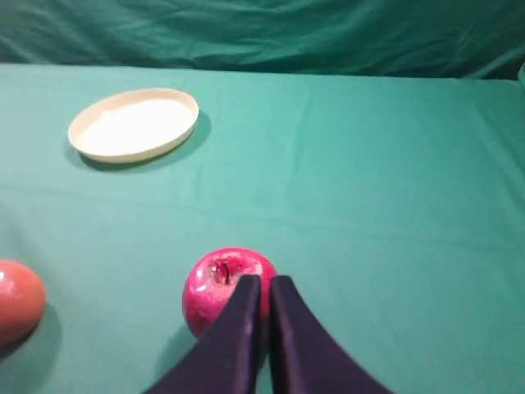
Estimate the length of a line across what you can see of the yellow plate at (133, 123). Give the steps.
Actual size ≈ 18.3 cm
Edges: (68, 137), (198, 115)
Apparent size = sqrt((198 - 68)^2 + (137 - 115)^2) = 132 px
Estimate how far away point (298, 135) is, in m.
0.56
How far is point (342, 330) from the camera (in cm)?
34.0
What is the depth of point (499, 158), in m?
0.49
